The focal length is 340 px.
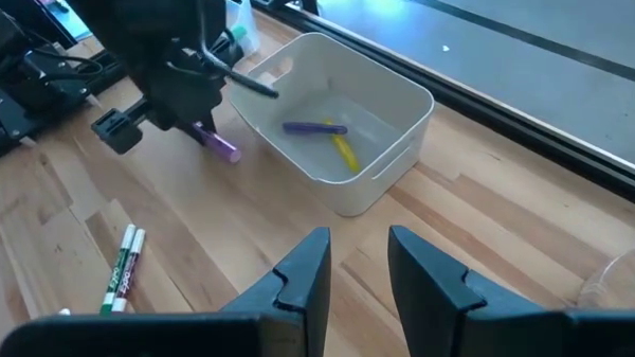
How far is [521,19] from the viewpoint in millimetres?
1777

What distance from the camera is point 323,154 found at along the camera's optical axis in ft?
1.34

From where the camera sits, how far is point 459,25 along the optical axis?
1.84m

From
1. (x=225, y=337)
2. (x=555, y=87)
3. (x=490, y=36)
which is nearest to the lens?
(x=225, y=337)

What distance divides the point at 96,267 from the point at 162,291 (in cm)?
9.3

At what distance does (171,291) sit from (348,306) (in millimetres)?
182

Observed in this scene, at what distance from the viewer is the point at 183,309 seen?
0.34 meters

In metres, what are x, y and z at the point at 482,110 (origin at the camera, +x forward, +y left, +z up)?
(0.383, -0.187, 0.077)

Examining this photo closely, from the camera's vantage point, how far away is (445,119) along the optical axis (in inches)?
16.00

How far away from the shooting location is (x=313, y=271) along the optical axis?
0.07 metres

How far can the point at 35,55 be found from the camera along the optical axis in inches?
20.83

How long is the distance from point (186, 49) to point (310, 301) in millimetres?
298

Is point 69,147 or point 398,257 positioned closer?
point 398,257

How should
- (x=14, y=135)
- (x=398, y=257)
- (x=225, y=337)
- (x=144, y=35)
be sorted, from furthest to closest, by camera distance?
(x=14, y=135)
(x=144, y=35)
(x=398, y=257)
(x=225, y=337)

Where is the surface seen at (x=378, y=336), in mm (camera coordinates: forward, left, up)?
(293, -53, -136)

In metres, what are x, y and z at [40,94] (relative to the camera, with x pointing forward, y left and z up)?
(0.518, 0.407, 0.123)

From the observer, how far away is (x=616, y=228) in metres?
0.30

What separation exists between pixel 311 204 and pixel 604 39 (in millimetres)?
1963

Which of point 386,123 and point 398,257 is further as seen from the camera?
point 386,123

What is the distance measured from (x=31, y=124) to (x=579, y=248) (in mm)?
706

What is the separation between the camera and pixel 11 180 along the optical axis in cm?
49.3

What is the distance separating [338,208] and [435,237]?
9.9 centimetres

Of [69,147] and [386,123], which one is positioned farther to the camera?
[69,147]
